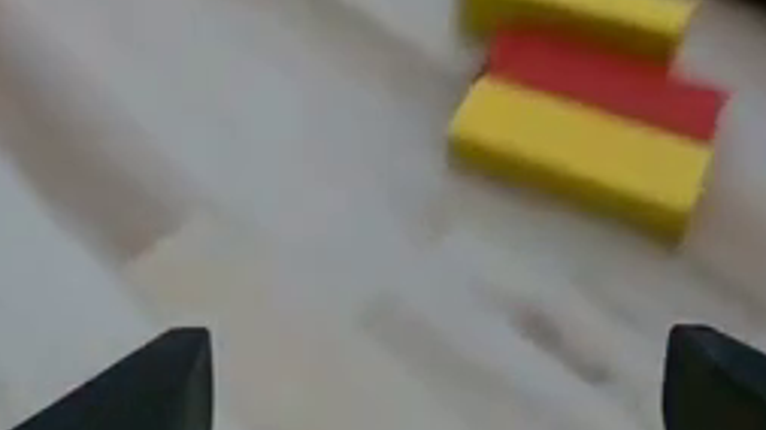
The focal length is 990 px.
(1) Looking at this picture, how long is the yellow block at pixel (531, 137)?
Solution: about 7.5 centimeters
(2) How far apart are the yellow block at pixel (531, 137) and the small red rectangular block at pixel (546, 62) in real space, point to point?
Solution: about 3.4 centimeters
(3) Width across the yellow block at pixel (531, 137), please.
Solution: about 2.9 centimeters
